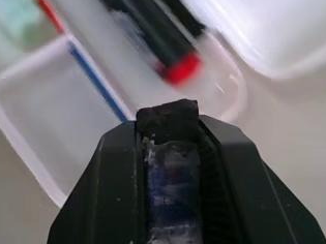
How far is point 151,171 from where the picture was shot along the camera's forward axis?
0.083 meters

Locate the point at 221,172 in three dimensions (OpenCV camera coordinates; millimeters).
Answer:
(10, 9, 74)

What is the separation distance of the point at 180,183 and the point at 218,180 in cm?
1.2

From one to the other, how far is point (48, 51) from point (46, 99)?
0.059 ft

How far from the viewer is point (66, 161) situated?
0.145m

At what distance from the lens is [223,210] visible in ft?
0.229

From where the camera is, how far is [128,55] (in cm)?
16.2

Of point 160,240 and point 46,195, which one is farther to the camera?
point 46,195

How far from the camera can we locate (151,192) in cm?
8.2

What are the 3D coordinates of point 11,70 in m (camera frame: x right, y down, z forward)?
(-0.056, -0.019, 0.147)

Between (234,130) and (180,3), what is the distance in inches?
3.33

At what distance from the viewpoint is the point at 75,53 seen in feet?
0.495

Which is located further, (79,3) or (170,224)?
(79,3)

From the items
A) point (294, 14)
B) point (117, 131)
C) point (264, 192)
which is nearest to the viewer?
point (264, 192)

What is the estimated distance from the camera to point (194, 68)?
0.157m

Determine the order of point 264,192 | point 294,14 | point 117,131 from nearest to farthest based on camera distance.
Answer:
point 264,192 → point 117,131 → point 294,14

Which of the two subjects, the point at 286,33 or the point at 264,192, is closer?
the point at 264,192

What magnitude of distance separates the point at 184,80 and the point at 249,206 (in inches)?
3.85

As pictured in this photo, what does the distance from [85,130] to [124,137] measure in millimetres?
67

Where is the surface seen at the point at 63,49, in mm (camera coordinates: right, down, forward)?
(-38, -28, 151)

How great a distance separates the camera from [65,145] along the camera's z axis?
147mm

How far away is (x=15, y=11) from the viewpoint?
0.144 metres

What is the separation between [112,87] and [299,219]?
103mm
